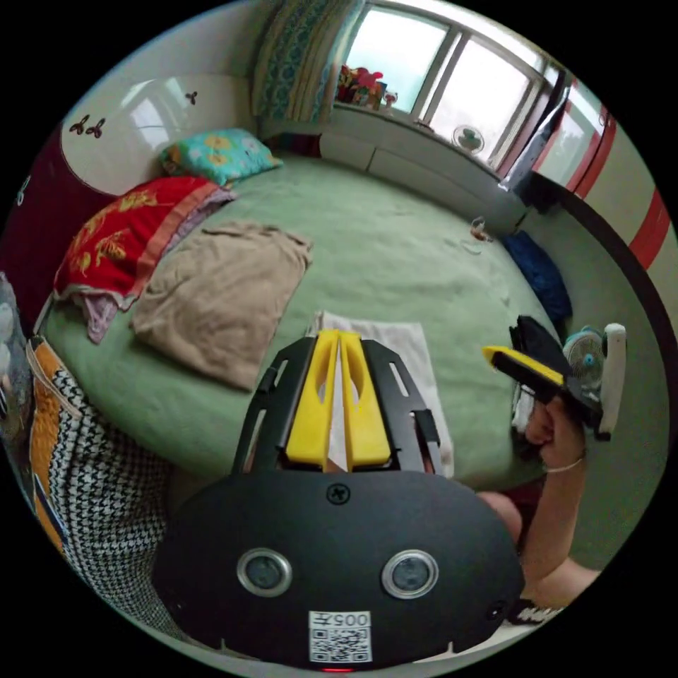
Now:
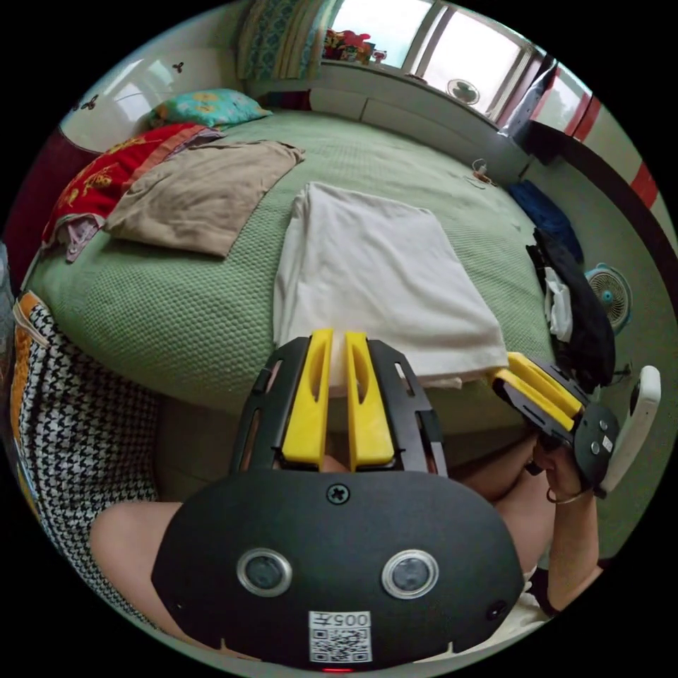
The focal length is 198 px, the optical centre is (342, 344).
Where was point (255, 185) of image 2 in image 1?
[270, 311]
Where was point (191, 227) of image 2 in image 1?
[220, 357]
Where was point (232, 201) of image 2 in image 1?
[253, 332]
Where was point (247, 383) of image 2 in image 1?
hidden
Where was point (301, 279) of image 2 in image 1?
hidden
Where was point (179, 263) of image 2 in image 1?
[213, 388]
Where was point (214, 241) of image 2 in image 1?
[241, 375]
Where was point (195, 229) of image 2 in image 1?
[224, 361]
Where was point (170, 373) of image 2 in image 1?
[218, 471]
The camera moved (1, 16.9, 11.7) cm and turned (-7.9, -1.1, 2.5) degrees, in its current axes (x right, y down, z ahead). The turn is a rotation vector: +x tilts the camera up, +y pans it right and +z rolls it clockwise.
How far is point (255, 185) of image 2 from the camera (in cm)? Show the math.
In image 1: (270, 311)
Lens distortion: too large to triangulate
Depth ≈ 26.8 cm
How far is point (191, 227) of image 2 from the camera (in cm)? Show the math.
In image 1: (220, 357)
Lens distortion: too large to triangulate
Depth ≈ 22.1 cm
